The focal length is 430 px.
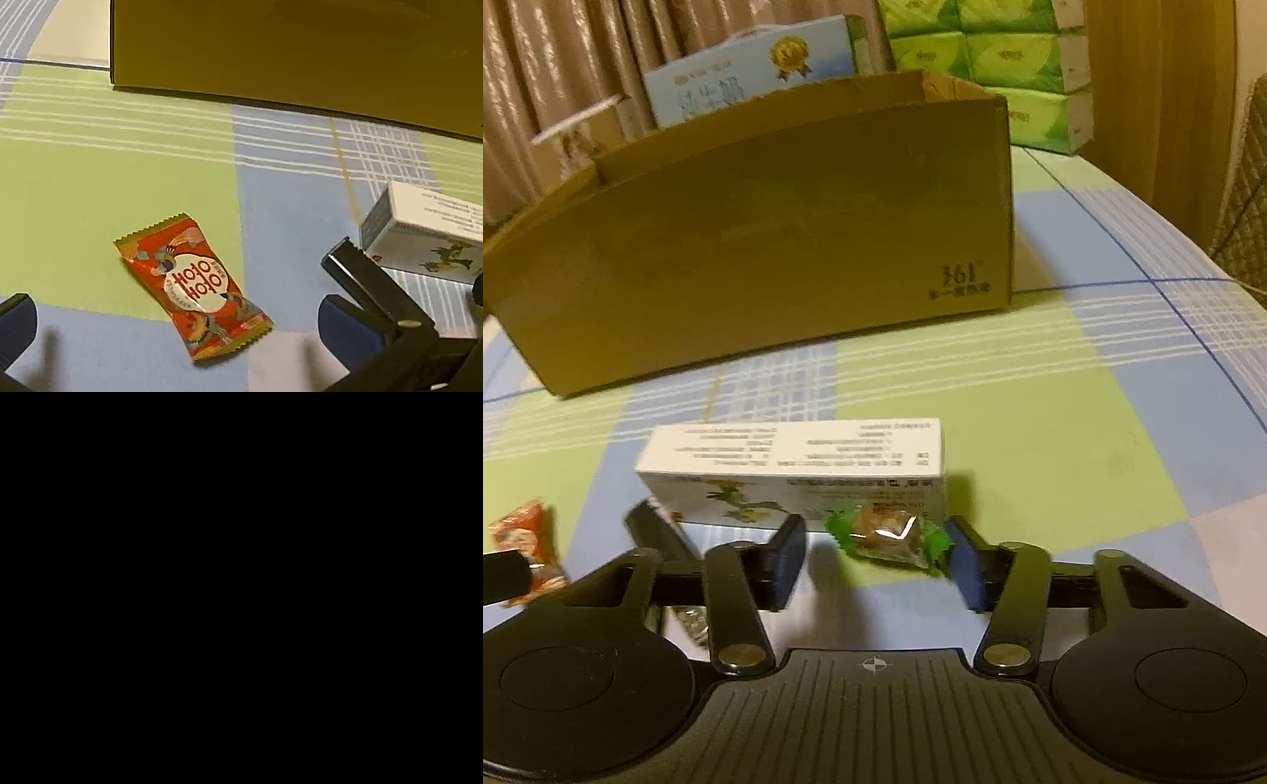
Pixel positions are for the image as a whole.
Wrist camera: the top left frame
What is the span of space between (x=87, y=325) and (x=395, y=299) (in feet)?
0.48

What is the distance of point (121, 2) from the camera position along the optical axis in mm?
211

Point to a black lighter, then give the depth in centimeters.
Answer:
(370, 283), 20.5 centimeters

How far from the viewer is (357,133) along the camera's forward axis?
0.951 feet

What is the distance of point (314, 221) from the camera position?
0.767 ft

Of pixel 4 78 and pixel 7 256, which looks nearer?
pixel 7 256

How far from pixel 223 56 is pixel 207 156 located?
61mm

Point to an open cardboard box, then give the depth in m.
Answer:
(306, 17), 0.226 m

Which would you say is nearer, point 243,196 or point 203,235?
point 203,235

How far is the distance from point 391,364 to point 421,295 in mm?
156

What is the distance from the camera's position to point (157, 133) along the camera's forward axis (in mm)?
247

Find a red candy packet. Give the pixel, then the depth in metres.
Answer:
(193,288), 0.173 metres

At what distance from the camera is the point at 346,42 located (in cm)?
24.2

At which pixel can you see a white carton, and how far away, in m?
(457, 240), 0.203 m

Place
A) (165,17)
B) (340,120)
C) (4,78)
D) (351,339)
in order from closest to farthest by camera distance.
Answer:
(351,339), (165,17), (4,78), (340,120)

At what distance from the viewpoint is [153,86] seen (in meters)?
0.26

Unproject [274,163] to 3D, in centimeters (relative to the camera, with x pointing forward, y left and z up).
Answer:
(25.4, -2.0, 1.9)

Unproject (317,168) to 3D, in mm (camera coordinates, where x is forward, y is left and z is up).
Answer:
(260, -46, 16)

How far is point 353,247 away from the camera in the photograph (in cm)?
21.5

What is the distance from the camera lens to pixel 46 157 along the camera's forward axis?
21.8 cm

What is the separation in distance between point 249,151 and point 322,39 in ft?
0.26
